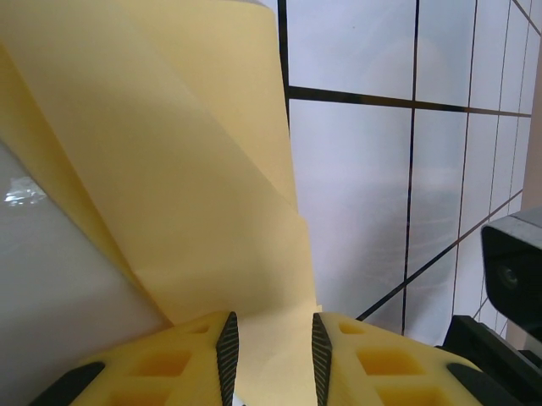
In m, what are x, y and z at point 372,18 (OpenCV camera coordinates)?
(0.042, -0.076, 0.136)

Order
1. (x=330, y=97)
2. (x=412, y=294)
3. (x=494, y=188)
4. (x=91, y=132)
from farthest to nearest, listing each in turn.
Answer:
1. (x=494, y=188)
2. (x=412, y=294)
3. (x=330, y=97)
4. (x=91, y=132)

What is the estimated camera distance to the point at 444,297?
0.831ft

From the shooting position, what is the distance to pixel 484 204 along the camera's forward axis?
31.4 cm

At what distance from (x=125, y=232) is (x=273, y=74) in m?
0.062

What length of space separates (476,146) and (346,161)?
0.639 feet

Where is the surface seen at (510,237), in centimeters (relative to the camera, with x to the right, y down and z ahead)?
(8.5, 1.1, 11.7)

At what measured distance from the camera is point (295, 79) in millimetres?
107

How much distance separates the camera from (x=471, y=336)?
0.154 metres

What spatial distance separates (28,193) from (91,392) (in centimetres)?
3.7

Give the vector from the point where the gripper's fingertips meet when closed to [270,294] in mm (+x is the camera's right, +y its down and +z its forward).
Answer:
(-1, -7, 6)

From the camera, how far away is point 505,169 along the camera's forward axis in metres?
0.363

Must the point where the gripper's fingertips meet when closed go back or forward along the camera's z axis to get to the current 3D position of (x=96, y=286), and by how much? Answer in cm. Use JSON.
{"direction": "back", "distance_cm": 2.3}

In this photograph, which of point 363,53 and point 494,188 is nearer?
point 363,53

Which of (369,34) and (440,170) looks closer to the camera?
(369,34)

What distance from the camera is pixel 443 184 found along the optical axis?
222 mm

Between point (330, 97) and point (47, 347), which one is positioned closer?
point (47, 347)

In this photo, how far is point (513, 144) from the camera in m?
0.382

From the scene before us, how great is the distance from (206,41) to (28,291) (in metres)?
0.067

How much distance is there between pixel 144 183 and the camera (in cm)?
7.2

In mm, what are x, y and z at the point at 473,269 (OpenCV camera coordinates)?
(191, 60, 310)

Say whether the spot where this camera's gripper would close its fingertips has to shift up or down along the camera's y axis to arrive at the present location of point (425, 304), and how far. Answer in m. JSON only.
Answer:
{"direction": "down", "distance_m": 0.033}

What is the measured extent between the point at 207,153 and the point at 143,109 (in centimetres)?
1.8

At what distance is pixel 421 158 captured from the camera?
190mm

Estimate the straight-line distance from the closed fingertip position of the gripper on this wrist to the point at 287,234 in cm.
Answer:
2.7

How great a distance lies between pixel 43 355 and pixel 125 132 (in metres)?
0.047

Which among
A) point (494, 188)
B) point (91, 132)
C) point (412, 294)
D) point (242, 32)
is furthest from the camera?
point (494, 188)
